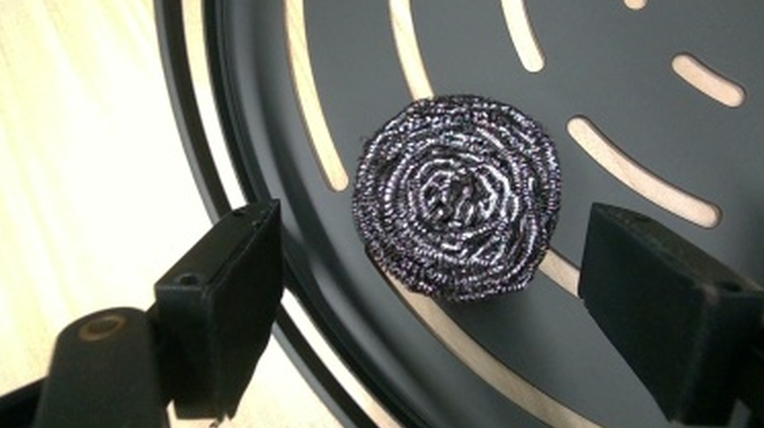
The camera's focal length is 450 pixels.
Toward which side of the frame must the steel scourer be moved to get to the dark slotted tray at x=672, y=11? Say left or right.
Right.
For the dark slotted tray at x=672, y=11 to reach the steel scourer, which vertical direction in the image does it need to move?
Down.
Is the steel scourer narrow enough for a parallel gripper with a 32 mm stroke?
No.
